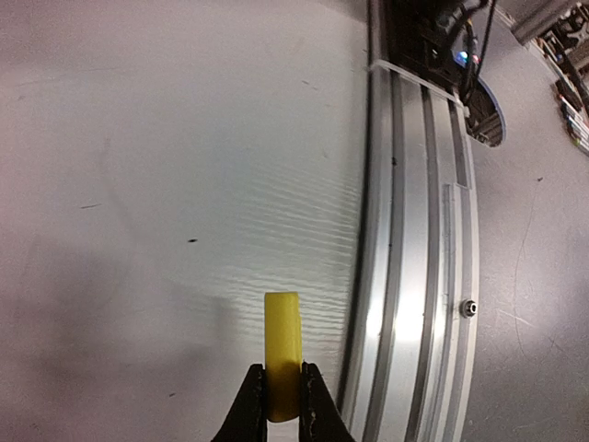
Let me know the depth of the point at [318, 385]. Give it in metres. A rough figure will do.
around 0.08 m
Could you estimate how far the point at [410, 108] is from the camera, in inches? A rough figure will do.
around 8 in
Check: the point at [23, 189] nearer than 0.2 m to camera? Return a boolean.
true
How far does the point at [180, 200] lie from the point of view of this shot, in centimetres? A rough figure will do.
around 15 cm
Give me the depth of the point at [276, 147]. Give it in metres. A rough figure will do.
around 0.18 m
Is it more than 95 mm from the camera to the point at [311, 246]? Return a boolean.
true
